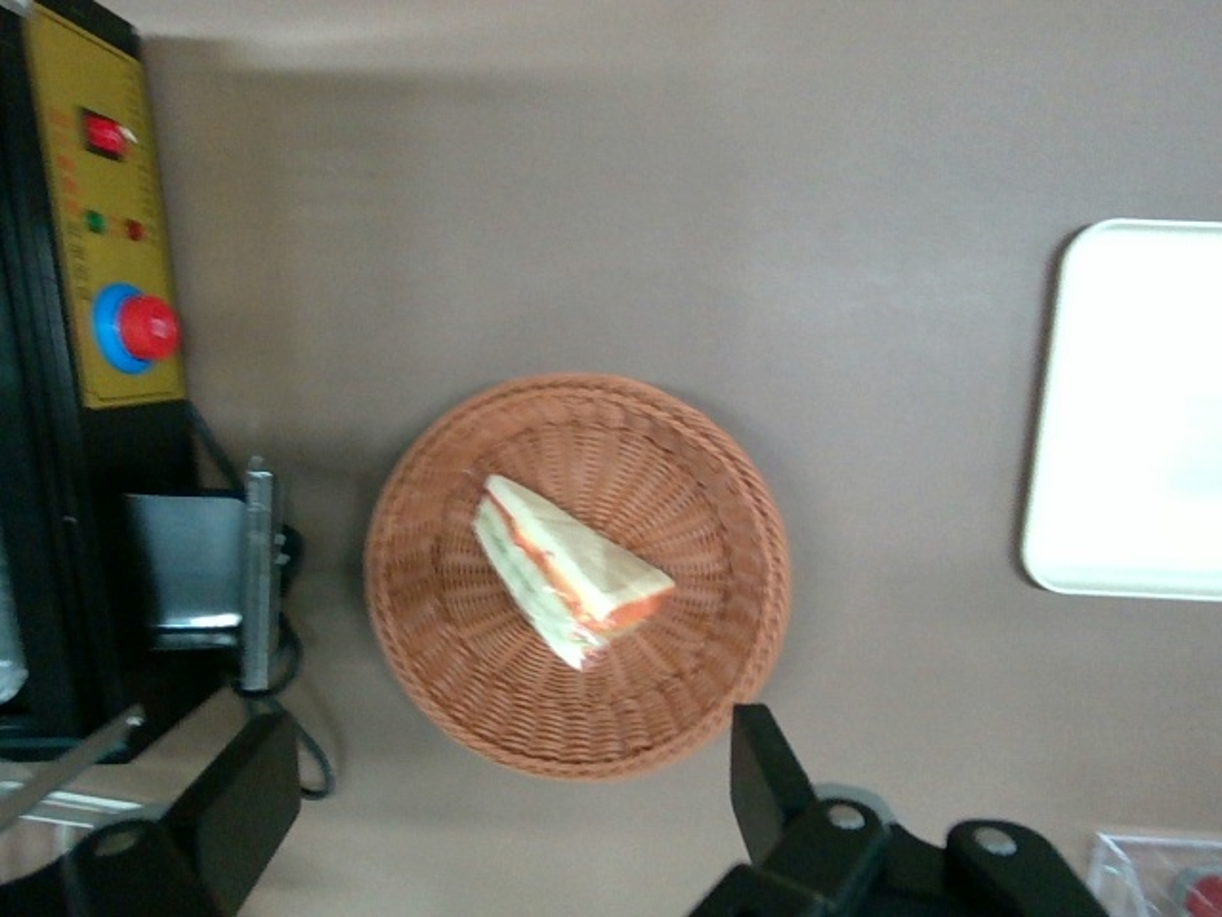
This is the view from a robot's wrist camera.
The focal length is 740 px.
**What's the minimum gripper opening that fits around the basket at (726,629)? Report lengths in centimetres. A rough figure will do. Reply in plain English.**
Close to 29 cm.

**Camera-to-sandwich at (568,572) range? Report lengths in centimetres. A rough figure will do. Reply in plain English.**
It's 46 cm away.

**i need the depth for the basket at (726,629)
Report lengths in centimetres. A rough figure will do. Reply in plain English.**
It's about 54 cm away.

